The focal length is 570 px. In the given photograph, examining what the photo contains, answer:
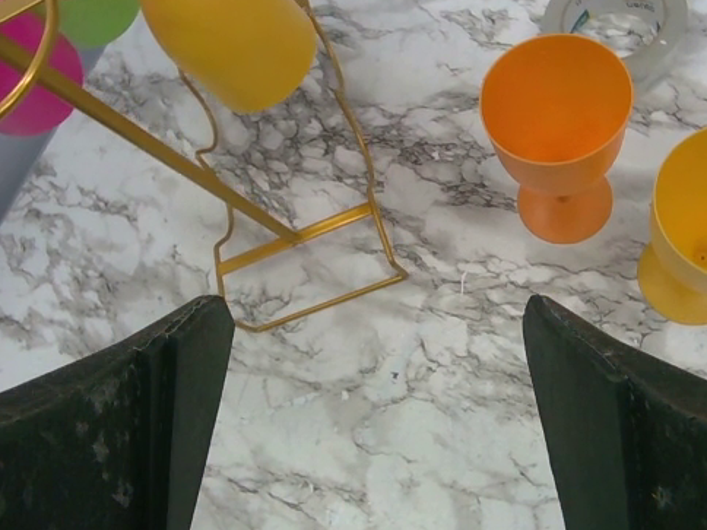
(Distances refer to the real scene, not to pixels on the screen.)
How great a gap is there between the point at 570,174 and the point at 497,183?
17.3 centimetres

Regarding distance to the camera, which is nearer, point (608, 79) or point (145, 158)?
point (608, 79)

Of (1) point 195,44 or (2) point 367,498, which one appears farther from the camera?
(2) point 367,498

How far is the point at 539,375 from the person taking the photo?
0.431 ft

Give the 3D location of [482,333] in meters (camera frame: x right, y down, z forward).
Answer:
(0.104, 0.055, 0.456)

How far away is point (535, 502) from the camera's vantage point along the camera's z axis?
413 mm

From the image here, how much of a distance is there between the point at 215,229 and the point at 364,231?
0.159 meters

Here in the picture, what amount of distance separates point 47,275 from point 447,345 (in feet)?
1.486

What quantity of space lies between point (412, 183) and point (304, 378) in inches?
7.72

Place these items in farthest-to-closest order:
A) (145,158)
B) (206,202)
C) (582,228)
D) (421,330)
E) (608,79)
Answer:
(145,158) → (206,202) → (421,330) → (582,228) → (608,79)

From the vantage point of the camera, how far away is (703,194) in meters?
0.317

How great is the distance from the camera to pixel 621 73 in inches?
11.83

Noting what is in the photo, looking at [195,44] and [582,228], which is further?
[582,228]

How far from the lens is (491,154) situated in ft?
1.606

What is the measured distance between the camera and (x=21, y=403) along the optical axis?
84 millimetres

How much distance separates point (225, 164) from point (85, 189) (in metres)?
0.183

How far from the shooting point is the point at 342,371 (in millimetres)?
493

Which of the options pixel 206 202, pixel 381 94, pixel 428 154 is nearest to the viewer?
pixel 428 154

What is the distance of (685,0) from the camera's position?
412 millimetres

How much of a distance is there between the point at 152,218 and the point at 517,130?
1.324 feet

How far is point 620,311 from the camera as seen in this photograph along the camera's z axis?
421 mm

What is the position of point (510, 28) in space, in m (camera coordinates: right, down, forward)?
(0.146, -0.220, 0.512)

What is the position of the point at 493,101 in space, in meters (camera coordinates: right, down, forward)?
(0.084, -0.098, 0.334)
